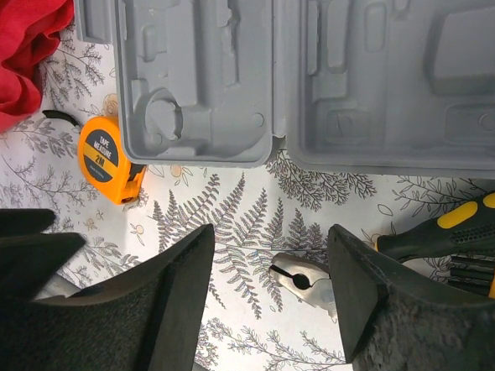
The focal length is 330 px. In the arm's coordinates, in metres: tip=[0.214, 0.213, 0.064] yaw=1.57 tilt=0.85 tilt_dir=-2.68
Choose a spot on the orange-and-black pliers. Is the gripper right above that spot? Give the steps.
Orange-and-black pliers: pixel (302, 279)
Spot straight below the gripper: (314, 210)
Offset right in the image ~ -0.001 m
Offset up in the image ~ -0.038 m
Image right, in the arm's axes = (cos(yaw), sin(yaw)) = (cos(1.57), sin(1.57)) = (0.001, 1.000)
Image up, in the arm's axes = (-sin(yaw), cos(yaw)) = (-1.000, 0.001)
Move = offset right * image right + offset up * image up = -0.001 * (0.001, 1.000) + (-0.038) * (-1.000, 0.001) = (0.038, -0.001) m
Goal = tip + move = (0.214, 0.213) + (0.038, -0.001) = (0.252, 0.212) m
Length of the move = sqrt(0.038**2 + (-0.001)**2) = 0.038 m
Lined up (within 0.02 m)? 0.038 >= 0.02, so no
